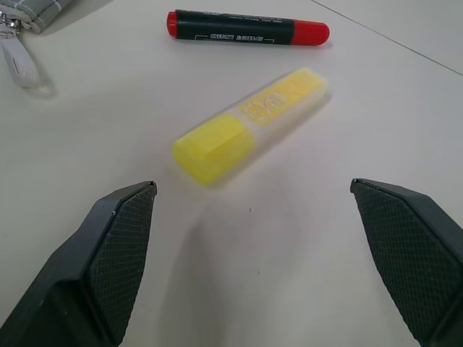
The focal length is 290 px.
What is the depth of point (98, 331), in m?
0.061
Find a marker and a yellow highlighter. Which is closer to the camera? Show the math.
Marker: at (185, 24), depth ~ 18.9 cm
Yellow highlighter: at (240, 131), depth ~ 14.2 cm
Compare the depths: 14.2 < 18.9
Closer: yellow highlighter
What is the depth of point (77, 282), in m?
0.055
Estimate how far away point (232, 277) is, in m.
0.109
